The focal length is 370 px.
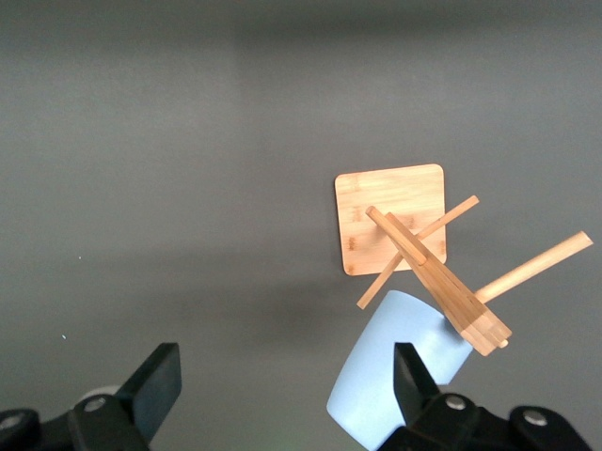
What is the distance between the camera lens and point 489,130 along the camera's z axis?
535mm

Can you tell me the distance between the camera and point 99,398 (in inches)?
4.15

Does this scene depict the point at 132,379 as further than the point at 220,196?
No

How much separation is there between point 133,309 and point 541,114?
711mm

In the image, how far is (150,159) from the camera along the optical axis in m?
0.56

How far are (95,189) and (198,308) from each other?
25.2cm

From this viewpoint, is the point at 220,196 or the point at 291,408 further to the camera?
the point at 291,408

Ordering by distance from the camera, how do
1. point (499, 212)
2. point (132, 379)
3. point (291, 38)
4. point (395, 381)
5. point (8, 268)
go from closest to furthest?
point (132, 379)
point (395, 381)
point (291, 38)
point (499, 212)
point (8, 268)

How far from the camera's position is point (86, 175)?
564 millimetres

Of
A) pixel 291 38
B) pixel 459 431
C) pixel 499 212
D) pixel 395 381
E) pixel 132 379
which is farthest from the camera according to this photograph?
pixel 499 212

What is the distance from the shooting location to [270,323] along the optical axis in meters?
0.61

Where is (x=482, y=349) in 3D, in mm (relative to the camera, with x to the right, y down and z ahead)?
(118, 82, 239)

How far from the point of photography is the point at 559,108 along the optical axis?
0.53 m

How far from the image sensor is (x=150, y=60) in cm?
52.6

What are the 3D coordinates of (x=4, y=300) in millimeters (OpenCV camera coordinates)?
(-509, 125, 613)

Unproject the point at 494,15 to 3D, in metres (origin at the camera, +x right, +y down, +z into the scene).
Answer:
(0.265, -0.295, 0.502)

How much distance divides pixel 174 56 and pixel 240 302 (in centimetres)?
38.9

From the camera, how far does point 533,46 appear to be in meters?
0.51

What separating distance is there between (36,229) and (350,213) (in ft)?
1.66

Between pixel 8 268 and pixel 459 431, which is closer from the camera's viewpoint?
pixel 459 431

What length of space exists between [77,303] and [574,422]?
888mm

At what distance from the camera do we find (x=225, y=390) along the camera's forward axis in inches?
25.24

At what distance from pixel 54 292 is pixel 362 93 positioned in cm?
59.7
